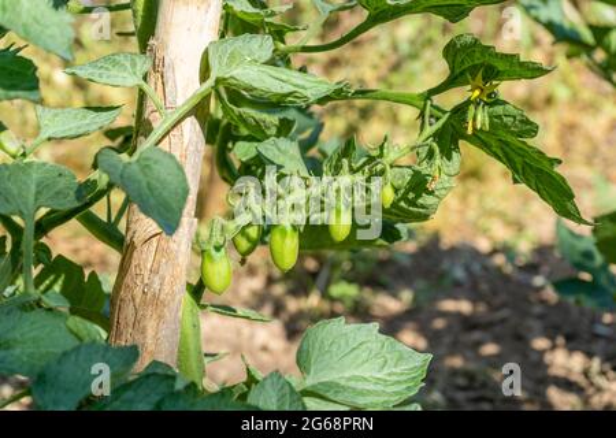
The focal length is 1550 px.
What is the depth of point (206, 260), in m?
0.825
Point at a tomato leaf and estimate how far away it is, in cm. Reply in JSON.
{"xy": [263, 77], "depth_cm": 77.6}
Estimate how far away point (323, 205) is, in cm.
86.4
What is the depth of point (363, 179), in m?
0.853
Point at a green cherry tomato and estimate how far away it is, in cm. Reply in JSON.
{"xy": [216, 270], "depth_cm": 82.4}
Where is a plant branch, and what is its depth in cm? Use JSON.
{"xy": [331, 44], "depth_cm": 85.6}
